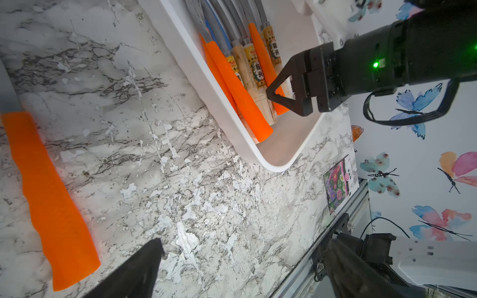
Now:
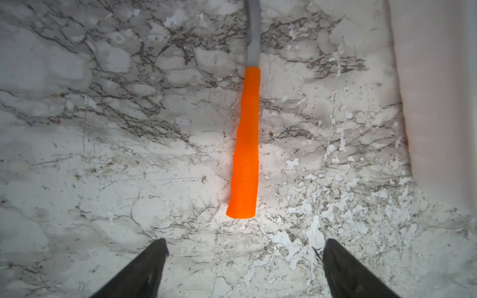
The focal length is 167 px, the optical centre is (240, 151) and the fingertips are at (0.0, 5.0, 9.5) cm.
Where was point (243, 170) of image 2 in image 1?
[55, 230]
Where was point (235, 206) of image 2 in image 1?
[63, 275]
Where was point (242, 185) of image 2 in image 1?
[60, 248]
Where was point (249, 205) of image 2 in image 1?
[86, 261]
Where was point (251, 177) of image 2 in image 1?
[73, 231]
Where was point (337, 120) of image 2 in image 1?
[158, 134]
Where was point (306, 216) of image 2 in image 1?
[169, 228]
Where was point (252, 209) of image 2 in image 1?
[92, 262]
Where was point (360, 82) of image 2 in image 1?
[166, 97]
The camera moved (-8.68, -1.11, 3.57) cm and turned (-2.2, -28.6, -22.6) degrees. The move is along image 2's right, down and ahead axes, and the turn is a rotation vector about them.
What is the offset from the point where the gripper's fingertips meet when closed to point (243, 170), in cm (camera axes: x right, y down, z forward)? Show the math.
Match in image 1: (55, 230)
Lens distortion: small
Corrected for the turn = (55, 230) rotated by (2.2, 28.6, 22.6) degrees = (172, 160)
Disparity in x = 172 − 243 = -71 px
Pixels from centre = 172 − 240 = -68 px
Depth = (focal length × move right − pixels from centre × move ahead) / disparity = (167 × (-8.68) − (-68) × 3.57) / (-71) = (-1449.56 − (-242.76)) / (-71) = -1206.8 / (-71) = 17.0 cm
Right of the camera ≈ 0.3 cm
Down from the camera ≈ 1.7 cm
Offset = (right, down, depth) − fingertips = (0.3, 1.7, 17.0) − (0.0, 5.0, 9.5) = (0.3, -3.3, 7.5) cm
Between the fingers? no
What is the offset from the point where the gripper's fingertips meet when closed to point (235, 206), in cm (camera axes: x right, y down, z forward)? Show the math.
Match in image 1: (63, 275)
Lens distortion: small
Corrected for the turn = (63, 275) rotated by (2.2, 28.6, 22.6) degrees = (166, 190)
Disparity in x = 166 − 235 = -69 px
Pixels from centre = 166 − 240 = -74 px
Depth = (focal length × move right − pixels from centre × move ahead) / disparity = (167 × (-8.68) − (-74) × 3.57) / (-69) = (-1449.56 − (-264.18)) / (-69) = -1185.38 / (-69) = 17.2 cm
Right of the camera ≈ -0.5 cm
Down from the camera ≈ 5.3 cm
Offset = (right, down, depth) − fingertips = (-0.5, 5.3, 17.2) − (0.0, 5.0, 9.5) = (-0.5, 0.3, 7.7) cm
Between the fingers? no
